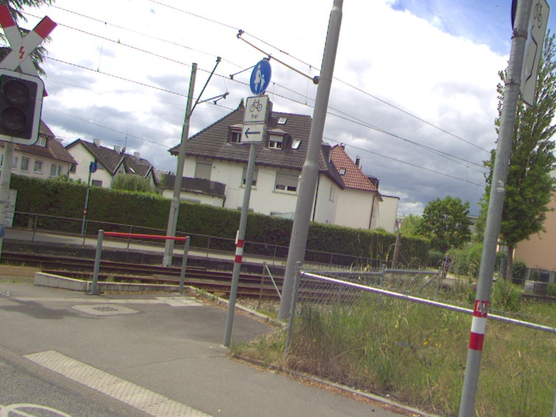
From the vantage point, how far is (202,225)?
24.0m

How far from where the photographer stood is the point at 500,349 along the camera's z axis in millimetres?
6445

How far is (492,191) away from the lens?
38.1m

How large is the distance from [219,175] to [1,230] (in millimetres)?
20363

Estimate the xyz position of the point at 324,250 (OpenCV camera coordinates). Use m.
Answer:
(2.58, 2.20, 27.39)

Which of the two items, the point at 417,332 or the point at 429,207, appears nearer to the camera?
the point at 417,332

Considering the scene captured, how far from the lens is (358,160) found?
58.5 meters

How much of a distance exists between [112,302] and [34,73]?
356 cm

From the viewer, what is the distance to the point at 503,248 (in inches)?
1725

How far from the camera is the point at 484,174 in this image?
38560mm

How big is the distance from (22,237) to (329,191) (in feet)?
84.1

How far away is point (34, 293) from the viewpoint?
28.8ft

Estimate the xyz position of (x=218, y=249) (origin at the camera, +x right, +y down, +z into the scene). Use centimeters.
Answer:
(-276, 191, 2473)

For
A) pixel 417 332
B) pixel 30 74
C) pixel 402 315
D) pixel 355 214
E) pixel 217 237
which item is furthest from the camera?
pixel 355 214

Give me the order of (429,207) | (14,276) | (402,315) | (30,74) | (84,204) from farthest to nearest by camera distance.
(429,207) → (84,204) → (14,276) → (30,74) → (402,315)

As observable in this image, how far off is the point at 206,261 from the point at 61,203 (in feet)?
20.7

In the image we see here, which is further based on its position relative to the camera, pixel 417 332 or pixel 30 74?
pixel 30 74

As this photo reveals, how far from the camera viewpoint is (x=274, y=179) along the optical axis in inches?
1492

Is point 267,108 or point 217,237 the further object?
point 217,237

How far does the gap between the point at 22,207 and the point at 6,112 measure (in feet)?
46.9

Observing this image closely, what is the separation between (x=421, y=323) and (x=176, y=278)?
412 inches

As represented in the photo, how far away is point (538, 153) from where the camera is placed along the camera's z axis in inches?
1417

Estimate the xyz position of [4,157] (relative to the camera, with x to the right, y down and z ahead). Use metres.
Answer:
(-25.17, -4.50, 51.14)
